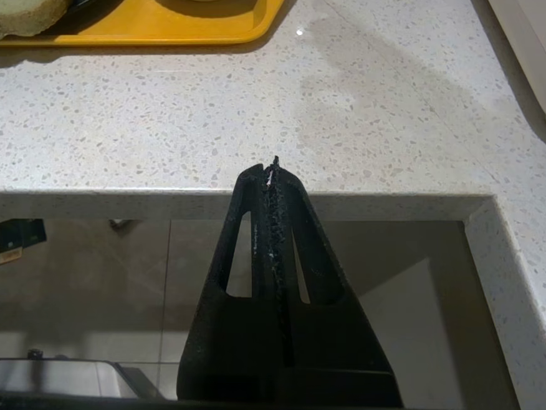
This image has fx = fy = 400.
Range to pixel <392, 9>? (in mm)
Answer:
326 millimetres
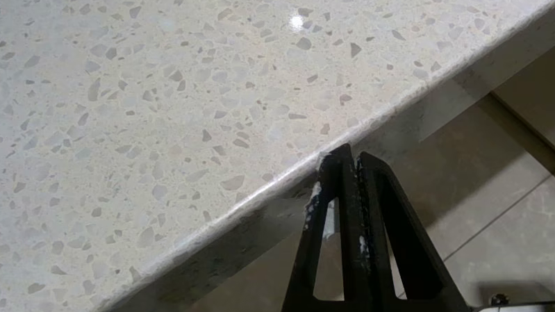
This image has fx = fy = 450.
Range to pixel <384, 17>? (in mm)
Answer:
147 millimetres
